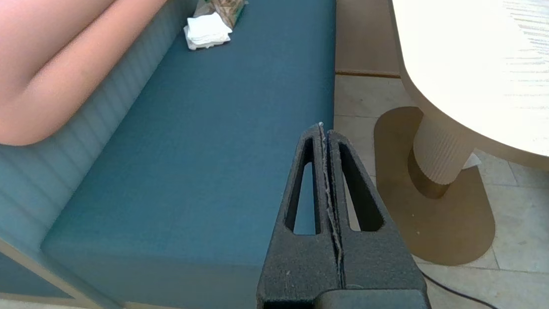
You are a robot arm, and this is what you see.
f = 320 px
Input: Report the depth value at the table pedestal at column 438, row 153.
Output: 98.8 centimetres
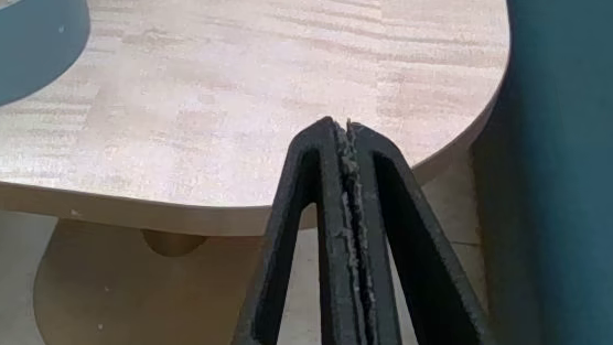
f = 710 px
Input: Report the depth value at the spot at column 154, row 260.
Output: 113.9 centimetres
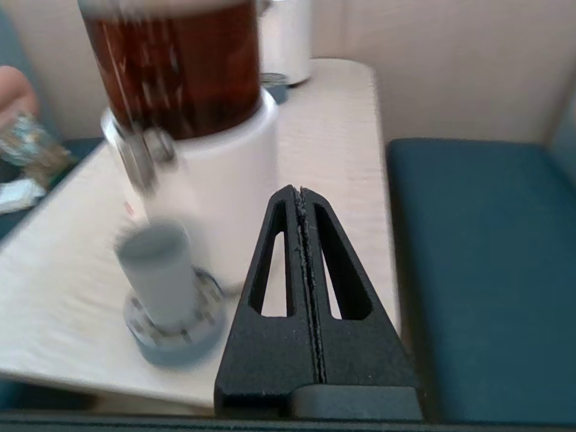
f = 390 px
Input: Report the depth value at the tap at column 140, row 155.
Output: 35.5 centimetres
